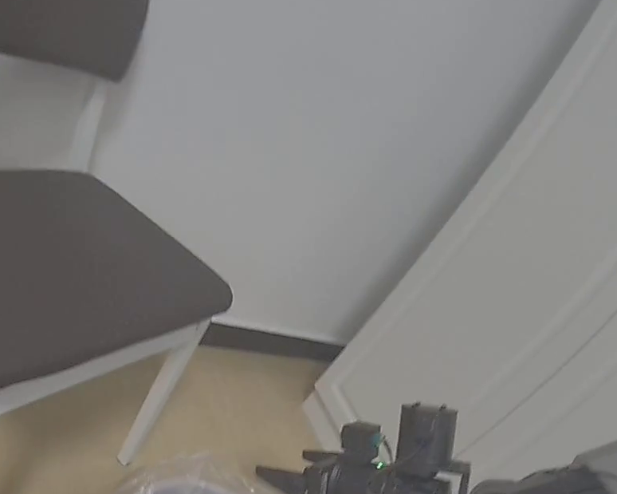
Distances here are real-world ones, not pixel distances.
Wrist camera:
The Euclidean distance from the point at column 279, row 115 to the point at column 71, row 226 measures 531 mm.
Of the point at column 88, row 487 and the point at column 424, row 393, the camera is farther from the point at column 424, row 393.
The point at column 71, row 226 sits 463 mm from the camera.
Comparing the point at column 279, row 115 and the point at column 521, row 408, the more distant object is the point at column 279, row 115.
